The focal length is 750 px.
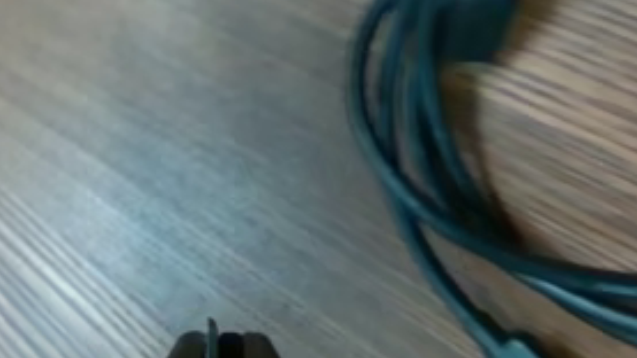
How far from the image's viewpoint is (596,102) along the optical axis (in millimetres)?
183

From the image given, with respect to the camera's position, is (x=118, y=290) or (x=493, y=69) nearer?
(x=493, y=69)

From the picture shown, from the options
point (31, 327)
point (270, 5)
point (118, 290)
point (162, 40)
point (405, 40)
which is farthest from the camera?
point (31, 327)

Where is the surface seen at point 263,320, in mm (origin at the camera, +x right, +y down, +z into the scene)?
(-18, 44, 242)

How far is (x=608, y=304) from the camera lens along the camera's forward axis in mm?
177

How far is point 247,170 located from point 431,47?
7.8cm

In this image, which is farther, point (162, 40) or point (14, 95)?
point (14, 95)

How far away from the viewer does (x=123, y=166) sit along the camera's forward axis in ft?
0.863

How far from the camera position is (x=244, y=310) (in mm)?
245

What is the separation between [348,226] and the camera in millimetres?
221

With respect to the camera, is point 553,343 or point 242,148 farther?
point 242,148

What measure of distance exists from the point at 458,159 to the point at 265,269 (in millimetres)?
76

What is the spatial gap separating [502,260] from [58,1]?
0.607 feet

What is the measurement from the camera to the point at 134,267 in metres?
0.268

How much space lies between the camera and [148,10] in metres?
0.247

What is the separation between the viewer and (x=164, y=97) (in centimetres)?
24.9

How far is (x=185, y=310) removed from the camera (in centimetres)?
25.8

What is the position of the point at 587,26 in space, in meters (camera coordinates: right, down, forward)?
(0.063, -0.036, 0.181)

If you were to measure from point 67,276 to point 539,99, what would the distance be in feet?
0.621

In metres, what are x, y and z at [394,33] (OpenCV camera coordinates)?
(0.019, -0.037, 0.191)

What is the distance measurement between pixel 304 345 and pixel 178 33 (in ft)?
0.352

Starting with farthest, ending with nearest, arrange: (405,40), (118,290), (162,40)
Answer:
1. (118,290)
2. (162,40)
3. (405,40)

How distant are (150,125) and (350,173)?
0.255 feet
